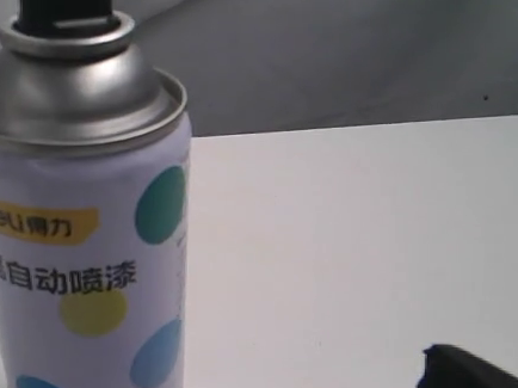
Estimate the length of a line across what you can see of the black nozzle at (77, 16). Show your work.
True size ≈ 2.1 cm
Endpoints: (18, 16), (115, 16)
Size in the image = 115 - 18 = 97 px
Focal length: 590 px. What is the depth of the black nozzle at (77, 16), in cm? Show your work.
Depth = focal length × true size / size in the image = 590 × 2.1 / 97 = 12.8 cm
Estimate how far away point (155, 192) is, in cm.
13.9
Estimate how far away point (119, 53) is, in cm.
13.3
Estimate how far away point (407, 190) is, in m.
0.375
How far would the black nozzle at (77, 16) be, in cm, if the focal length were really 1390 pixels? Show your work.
Depth = focal length × true size / size in the image = 1390 × 2.1 / 97 = 30.1 cm
